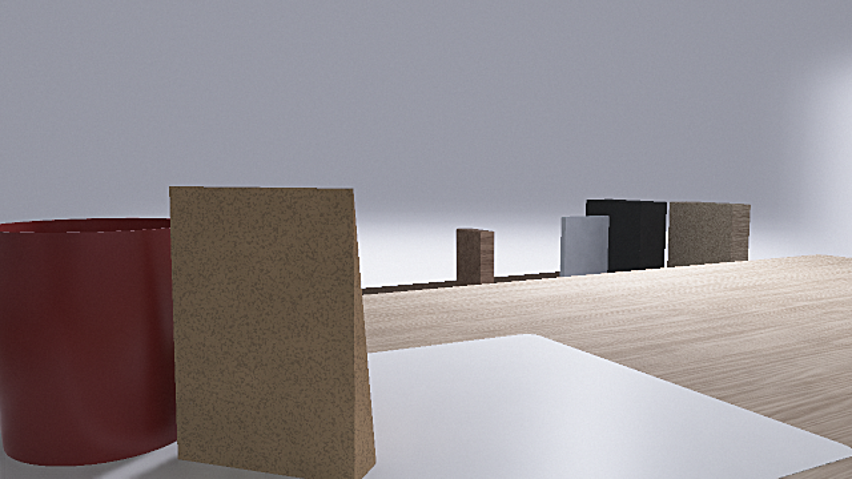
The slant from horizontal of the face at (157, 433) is 85 deg.
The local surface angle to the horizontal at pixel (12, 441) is 85 deg.
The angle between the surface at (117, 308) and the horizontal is 89 deg.
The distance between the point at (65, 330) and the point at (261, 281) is 12 cm.
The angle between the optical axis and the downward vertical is 84 deg.
